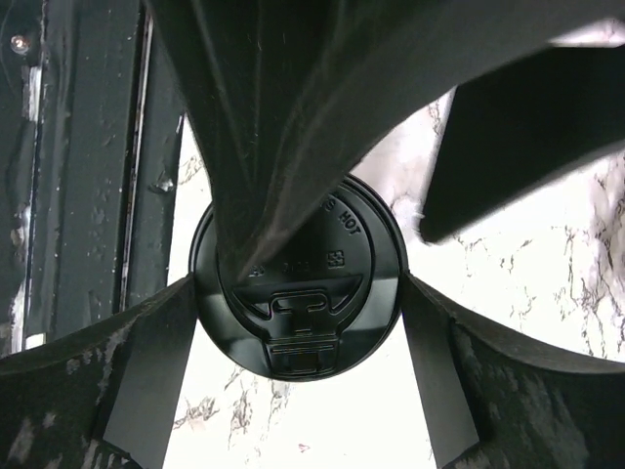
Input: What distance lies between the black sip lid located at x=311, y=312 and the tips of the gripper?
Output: approx 11 millimetres
